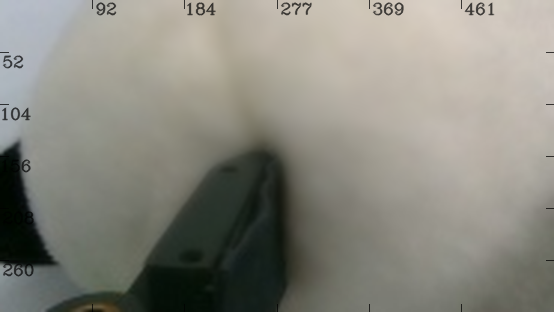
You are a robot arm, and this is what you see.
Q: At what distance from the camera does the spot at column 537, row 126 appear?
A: The range from the camera to the spot at column 537, row 126 is 10.9 centimetres.
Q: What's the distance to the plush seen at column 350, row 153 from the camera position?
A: The z-distance from the camera to the plush seen at column 350, row 153 is 10.8 centimetres.
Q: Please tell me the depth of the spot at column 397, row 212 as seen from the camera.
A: The camera sees the spot at column 397, row 212 at a depth of 10.9 centimetres.
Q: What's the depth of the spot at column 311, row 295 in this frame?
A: From the viewpoint of this photo, the spot at column 311, row 295 is 11.8 centimetres away.
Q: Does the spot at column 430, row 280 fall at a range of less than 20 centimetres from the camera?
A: Yes.
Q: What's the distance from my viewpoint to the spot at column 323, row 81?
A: The estimated depth of the spot at column 323, row 81 from the camera is 10.6 centimetres.
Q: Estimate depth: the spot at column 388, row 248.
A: The spot at column 388, row 248 appears at a camera distance of 11.0 centimetres.
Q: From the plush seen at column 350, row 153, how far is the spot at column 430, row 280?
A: From the plush seen at column 350, row 153 to the spot at column 430, row 280 it is 2.6 centimetres.
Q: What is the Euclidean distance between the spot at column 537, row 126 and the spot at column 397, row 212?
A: As the crow flies, the spot at column 537, row 126 to the spot at column 397, row 212 is 2.9 centimetres.
